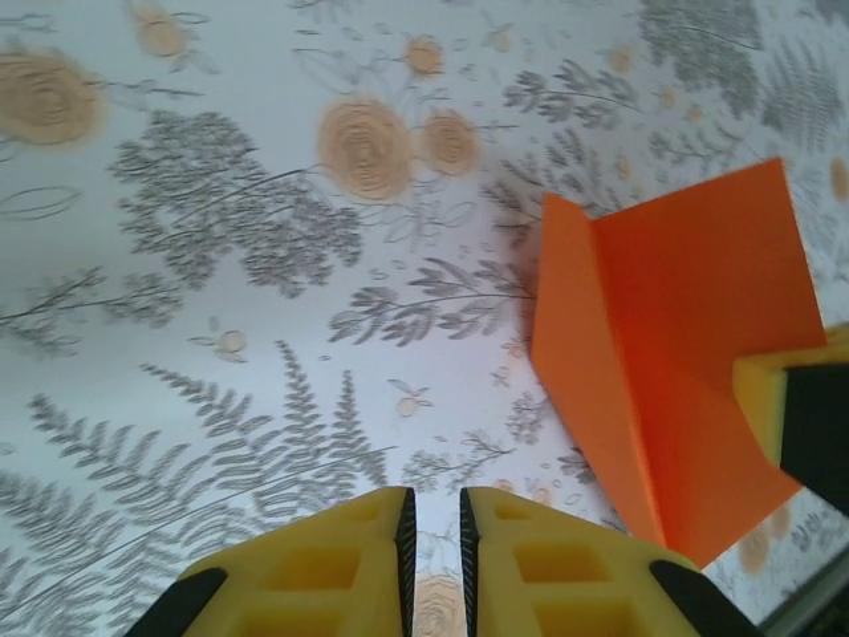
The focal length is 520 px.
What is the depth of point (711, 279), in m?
0.194
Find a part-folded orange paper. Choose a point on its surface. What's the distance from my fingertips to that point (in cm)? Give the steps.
Where the fingertips would meet: pixel (439, 508), depth: about 9.4 cm
Part-folded orange paper: pixel (667, 288), depth: about 20.7 cm
Ahead = object depth - fingertip depth = 20.7 - 9.4 = 11.3 cm
Right of the fingertips: about 9.4 cm
Down from the fingertips: about -4.7 cm
Total distance = sqrt(ahead^2 + right^2 + down^2) = sqrt(11.3^2 + 9.4^2 + (-4.7)^2) = 15.4 cm
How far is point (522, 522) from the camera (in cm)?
7.5
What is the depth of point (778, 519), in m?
0.370
